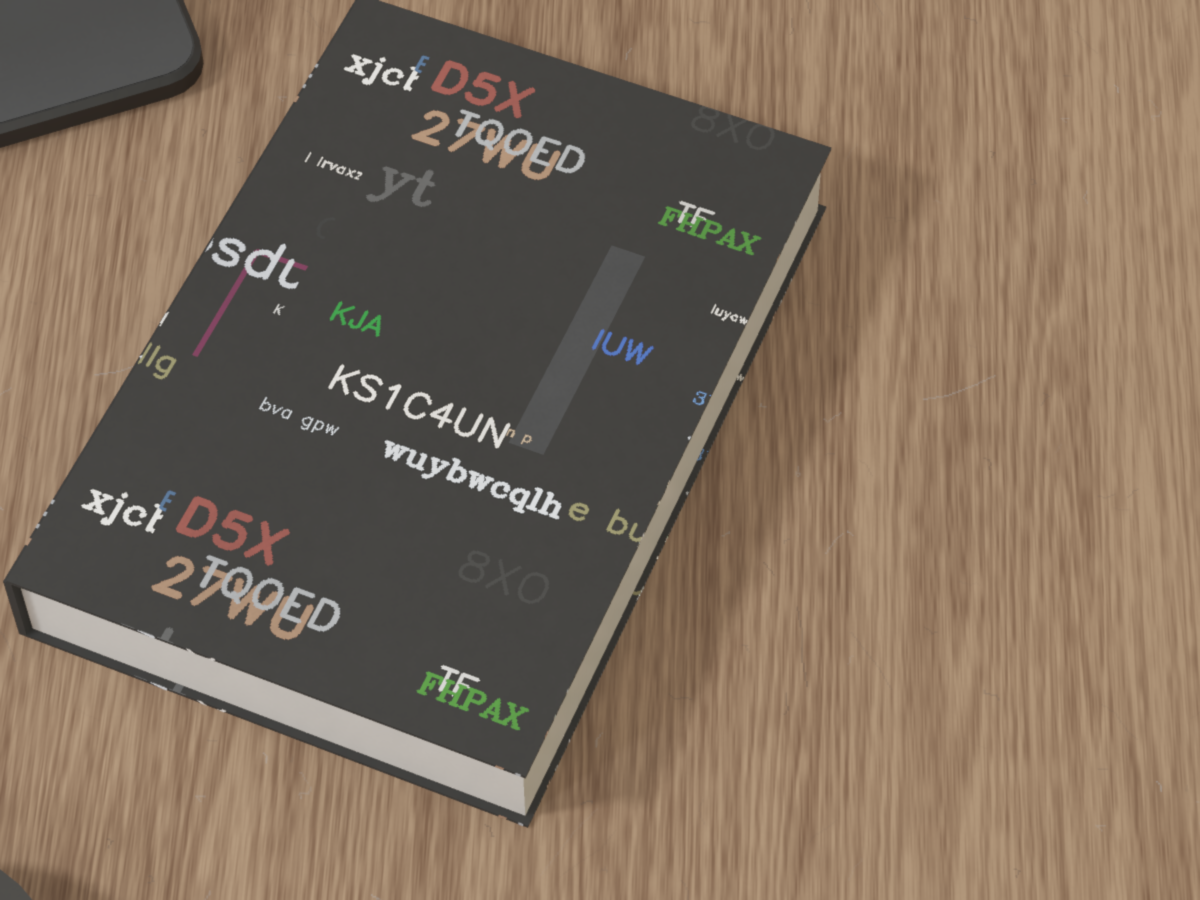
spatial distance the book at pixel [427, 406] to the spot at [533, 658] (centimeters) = 6.7
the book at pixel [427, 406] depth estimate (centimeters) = 71.3
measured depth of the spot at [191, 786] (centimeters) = 68.9
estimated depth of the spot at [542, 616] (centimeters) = 68.4
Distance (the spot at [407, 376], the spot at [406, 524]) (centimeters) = 3.8
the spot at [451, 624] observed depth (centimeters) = 68.3
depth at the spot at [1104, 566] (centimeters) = 71.7
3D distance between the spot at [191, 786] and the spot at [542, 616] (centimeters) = 8.2
